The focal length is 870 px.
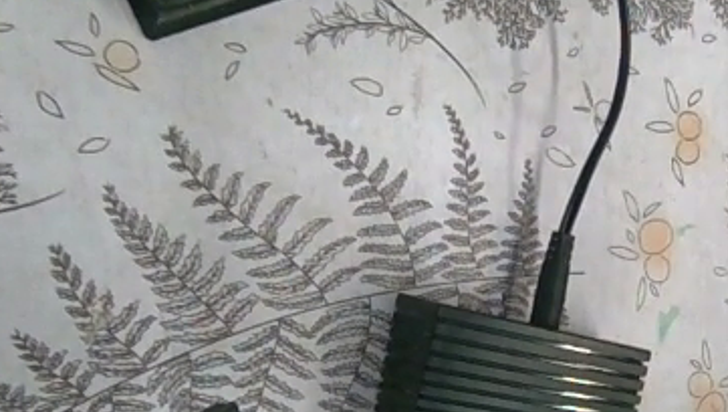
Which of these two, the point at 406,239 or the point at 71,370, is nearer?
the point at 71,370

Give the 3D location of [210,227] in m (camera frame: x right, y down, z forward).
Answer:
(-0.036, 0.006, 0.220)

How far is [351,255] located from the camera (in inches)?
9.04

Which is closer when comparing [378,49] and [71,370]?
[71,370]

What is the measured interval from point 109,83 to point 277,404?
86 mm

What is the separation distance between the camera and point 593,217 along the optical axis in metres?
0.252

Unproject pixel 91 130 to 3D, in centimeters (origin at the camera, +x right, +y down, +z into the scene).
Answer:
(-6.0, -1.6, 21.3)

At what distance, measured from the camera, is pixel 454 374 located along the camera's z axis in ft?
0.682

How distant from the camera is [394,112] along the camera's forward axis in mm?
234

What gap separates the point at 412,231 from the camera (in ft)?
0.770

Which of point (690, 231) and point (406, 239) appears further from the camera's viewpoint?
point (690, 231)

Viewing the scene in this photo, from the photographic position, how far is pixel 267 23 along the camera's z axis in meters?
0.225

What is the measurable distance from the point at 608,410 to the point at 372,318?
0.067 meters

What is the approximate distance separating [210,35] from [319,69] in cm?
2.7

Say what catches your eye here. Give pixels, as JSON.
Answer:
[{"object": "black power cord", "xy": [626, 53]}]

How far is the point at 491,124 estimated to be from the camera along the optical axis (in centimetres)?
24.2

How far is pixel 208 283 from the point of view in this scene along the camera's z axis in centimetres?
21.9
